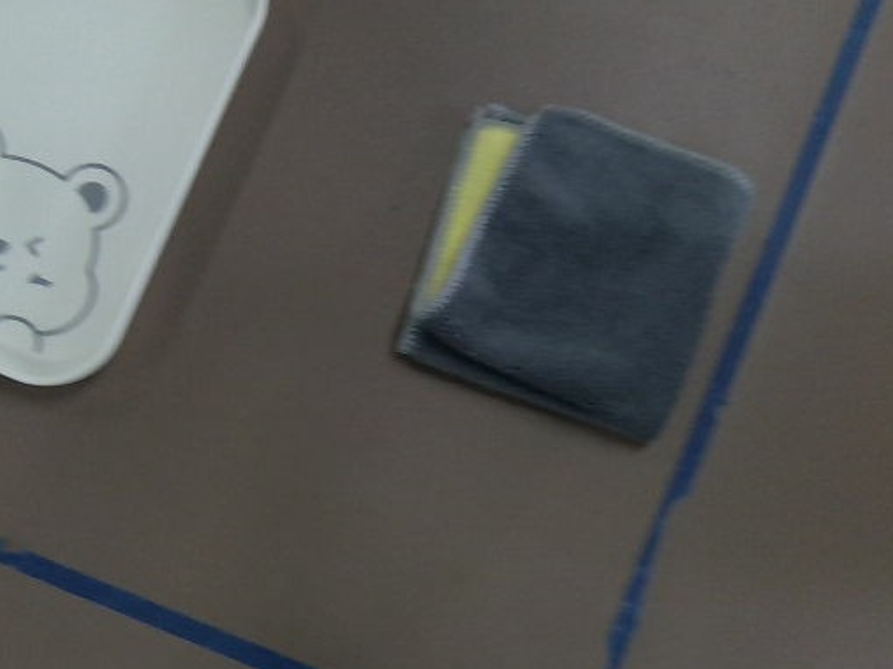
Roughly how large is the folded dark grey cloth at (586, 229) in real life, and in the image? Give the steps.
Actual span ≈ 13.3 cm
Edges: (522, 403), (623, 129)
Span in the image = √((623 - 522)² + (403 - 129)²) = 292 px
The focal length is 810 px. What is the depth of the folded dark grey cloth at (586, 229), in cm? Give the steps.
Depth = focal length × actual span / span in the image = 810 × 13.3 / 292 = 36.9 cm
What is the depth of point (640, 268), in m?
0.355
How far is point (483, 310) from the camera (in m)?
0.350
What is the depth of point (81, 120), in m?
0.379
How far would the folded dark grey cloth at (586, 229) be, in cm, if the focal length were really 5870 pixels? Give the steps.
Depth = focal length × actual span / span in the image = 5870 × 13.3 / 292 = 267.4 cm
